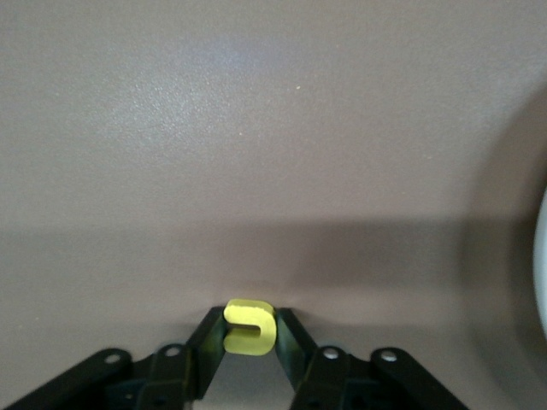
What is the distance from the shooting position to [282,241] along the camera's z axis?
153 millimetres

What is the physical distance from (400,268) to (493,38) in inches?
4.19

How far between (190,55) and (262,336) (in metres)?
0.131

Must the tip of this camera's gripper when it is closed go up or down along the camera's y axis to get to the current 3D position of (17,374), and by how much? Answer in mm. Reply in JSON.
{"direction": "down", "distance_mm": 26}

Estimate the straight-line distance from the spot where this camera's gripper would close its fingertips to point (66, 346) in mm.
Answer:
95

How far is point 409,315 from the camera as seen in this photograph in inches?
5.98

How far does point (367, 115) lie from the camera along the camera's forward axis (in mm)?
146

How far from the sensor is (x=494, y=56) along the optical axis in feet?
0.458

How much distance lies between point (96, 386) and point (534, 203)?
18.1 centimetres

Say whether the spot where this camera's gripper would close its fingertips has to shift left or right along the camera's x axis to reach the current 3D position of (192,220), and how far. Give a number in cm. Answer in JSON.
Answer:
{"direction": "left", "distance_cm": 2.8}

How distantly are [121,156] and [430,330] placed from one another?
16.5 cm

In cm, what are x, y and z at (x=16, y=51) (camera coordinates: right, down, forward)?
(-12.1, -7.2, 15.3)

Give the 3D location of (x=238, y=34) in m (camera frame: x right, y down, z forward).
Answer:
(-0.017, -0.076, 0.146)

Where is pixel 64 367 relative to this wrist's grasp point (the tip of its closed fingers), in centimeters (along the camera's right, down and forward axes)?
(-9.6, 2.2, 0.3)

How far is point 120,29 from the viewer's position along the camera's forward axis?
14.9 cm

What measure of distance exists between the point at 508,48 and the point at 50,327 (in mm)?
249

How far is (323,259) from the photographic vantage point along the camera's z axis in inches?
6.02

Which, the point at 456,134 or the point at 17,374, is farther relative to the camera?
the point at 17,374

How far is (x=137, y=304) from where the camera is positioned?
0.161m

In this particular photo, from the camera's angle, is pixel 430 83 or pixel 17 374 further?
pixel 17 374

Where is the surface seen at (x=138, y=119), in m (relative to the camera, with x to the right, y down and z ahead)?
(-0.063, -0.040, 0.152)

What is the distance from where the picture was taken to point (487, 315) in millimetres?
148

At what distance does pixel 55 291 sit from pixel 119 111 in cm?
9.5

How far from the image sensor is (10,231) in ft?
0.530
